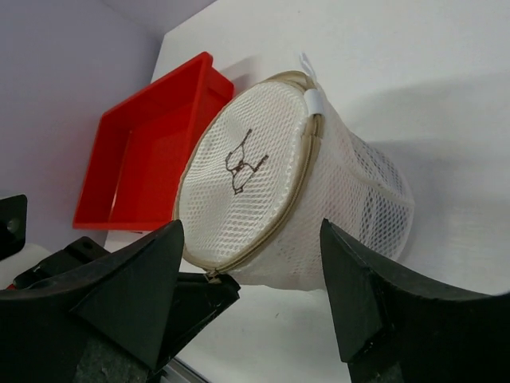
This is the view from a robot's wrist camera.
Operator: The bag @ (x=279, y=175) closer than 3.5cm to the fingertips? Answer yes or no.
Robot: no
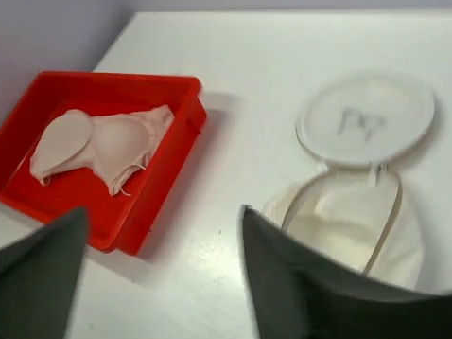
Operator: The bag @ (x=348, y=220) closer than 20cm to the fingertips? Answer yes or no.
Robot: no
